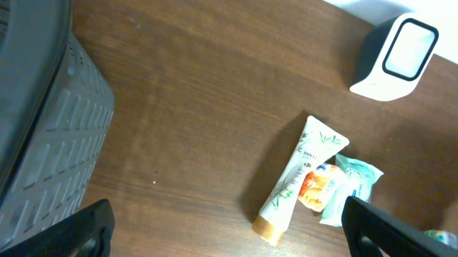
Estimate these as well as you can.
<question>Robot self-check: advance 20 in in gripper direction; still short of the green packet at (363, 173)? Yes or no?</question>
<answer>no</answer>
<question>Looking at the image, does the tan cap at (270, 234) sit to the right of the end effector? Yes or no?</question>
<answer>yes</answer>
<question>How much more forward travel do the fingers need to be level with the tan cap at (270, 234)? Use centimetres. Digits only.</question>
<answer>17.5</answer>
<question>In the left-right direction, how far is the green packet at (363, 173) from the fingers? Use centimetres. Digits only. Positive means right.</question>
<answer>22.2</answer>
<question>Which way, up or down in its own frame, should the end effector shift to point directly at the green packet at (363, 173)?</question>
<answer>down</answer>
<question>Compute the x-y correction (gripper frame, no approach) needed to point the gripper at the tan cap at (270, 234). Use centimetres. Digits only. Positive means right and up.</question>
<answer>(6.3, -22.6)</answer>
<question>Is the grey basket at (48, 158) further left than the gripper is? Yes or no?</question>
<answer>yes</answer>
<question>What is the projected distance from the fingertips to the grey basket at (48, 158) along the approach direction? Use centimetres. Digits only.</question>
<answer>5.7</answer>
